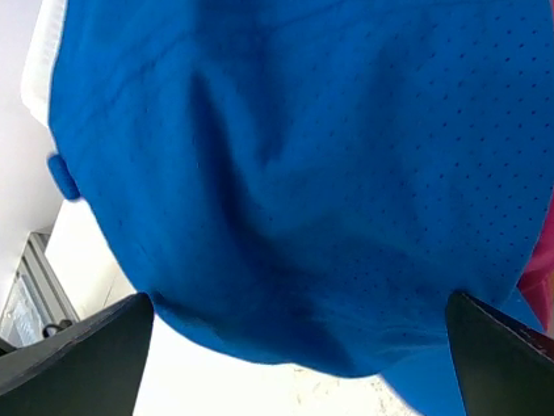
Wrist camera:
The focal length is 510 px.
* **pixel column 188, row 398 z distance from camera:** 474 millimeters
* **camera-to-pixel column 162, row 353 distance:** 516 millimeters
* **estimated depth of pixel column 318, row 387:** 368 millimeters
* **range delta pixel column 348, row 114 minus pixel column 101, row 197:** -36 millimeters
